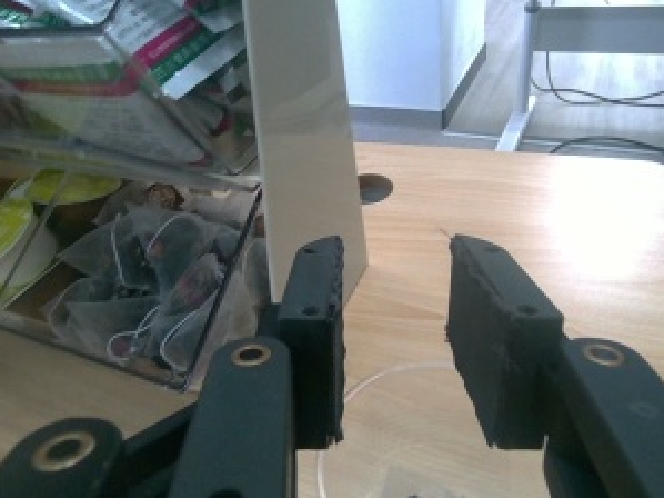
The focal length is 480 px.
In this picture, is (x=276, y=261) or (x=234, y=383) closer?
(x=234, y=383)

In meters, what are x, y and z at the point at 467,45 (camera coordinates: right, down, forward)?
(0.563, -0.842, 1.965)

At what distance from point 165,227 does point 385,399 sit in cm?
15.2

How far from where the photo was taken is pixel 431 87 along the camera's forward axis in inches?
68.91

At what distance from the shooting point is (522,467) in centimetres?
22.2

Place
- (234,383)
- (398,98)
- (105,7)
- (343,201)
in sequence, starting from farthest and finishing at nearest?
(398,98)
(343,201)
(105,7)
(234,383)

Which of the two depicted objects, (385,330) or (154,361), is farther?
(385,330)

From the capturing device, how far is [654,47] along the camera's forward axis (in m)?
1.47

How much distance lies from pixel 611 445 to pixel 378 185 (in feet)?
1.26

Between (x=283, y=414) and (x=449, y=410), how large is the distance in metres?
0.21

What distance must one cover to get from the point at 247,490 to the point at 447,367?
0.784 ft

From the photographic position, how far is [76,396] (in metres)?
0.30

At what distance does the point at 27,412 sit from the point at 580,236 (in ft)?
1.24

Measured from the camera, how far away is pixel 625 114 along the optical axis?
66.35 inches

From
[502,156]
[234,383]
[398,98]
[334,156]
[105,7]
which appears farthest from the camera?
[398,98]

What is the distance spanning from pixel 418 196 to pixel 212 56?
253 millimetres

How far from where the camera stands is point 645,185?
1.223 feet

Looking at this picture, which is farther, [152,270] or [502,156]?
[502,156]

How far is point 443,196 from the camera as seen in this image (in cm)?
40.1

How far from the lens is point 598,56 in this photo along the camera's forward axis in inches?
81.92

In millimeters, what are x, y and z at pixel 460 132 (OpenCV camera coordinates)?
(474, -428, 1749)

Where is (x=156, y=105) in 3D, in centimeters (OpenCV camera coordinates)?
(-6.3, -5.2, 17.7)

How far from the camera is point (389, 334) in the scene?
297mm
